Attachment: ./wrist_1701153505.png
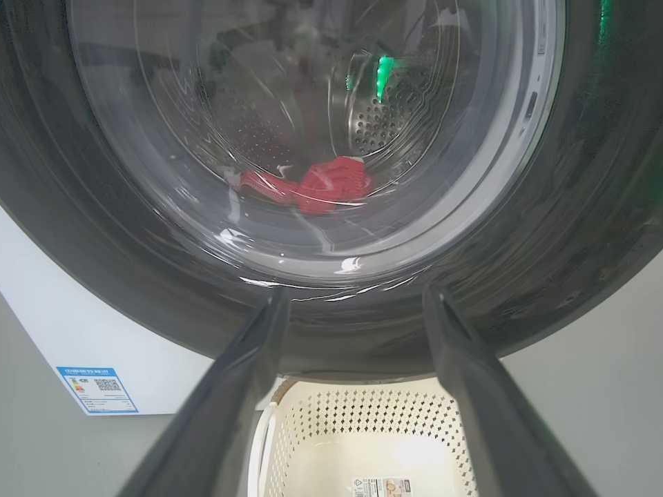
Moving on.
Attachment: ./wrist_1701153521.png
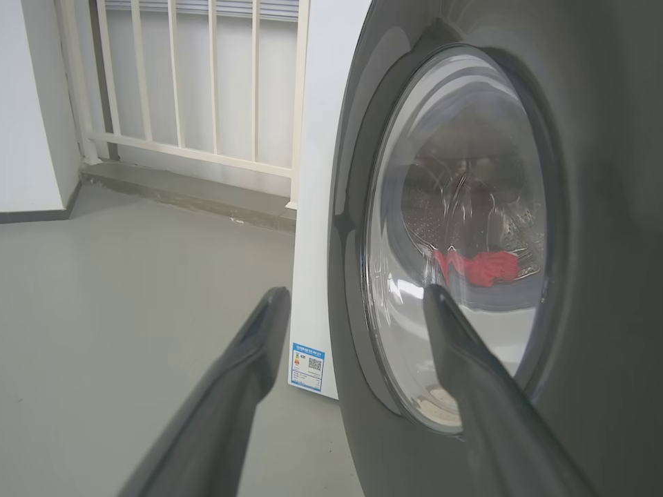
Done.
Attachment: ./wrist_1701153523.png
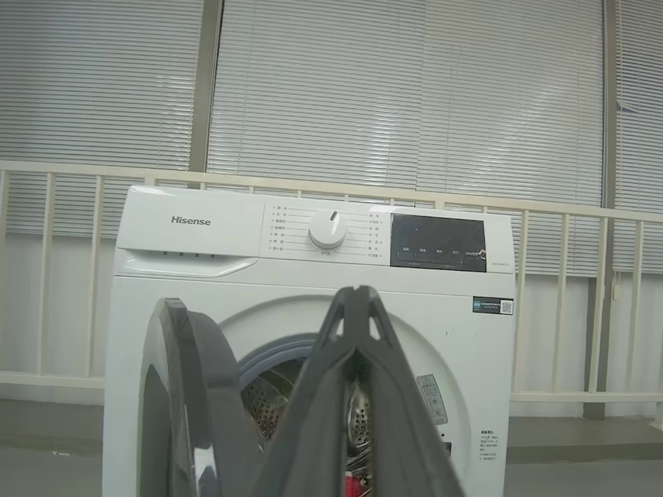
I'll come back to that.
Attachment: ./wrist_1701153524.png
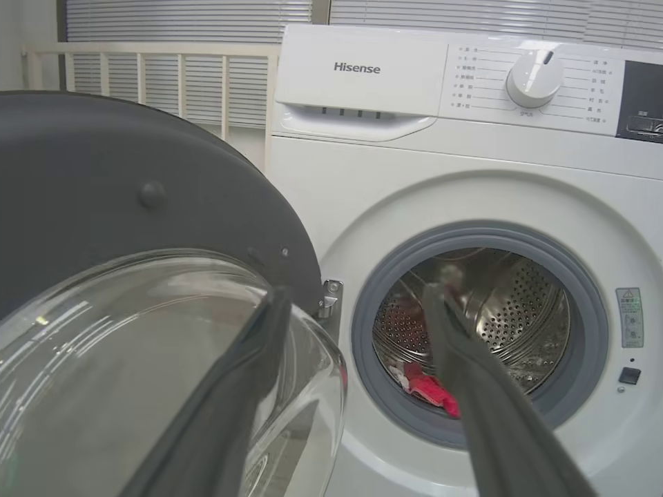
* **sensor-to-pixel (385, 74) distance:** 40 cm.
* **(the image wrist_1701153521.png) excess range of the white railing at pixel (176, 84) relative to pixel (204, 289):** 37 cm.
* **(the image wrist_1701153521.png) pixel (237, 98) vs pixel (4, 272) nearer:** Pixel (4, 272).
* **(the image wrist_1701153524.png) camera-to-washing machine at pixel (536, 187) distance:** 38 cm.
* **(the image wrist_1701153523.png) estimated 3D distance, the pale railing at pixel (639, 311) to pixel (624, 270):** 21 cm.
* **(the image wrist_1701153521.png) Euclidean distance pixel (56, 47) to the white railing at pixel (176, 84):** 48 cm.
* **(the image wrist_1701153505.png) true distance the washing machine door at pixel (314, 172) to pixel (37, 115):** 23 cm.
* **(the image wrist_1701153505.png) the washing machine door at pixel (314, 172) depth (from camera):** 38 cm.
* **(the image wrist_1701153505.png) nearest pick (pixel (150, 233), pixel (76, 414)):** Pixel (150, 233).
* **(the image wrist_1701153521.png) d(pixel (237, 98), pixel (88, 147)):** 78 cm.
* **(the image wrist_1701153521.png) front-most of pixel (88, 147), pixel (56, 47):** Pixel (56, 47).
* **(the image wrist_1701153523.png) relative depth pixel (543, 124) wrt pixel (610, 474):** 39 cm.
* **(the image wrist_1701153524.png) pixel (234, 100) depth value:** 130 cm.
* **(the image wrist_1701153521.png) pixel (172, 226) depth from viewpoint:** 151 cm.
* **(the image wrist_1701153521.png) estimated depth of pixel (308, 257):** 57 cm.
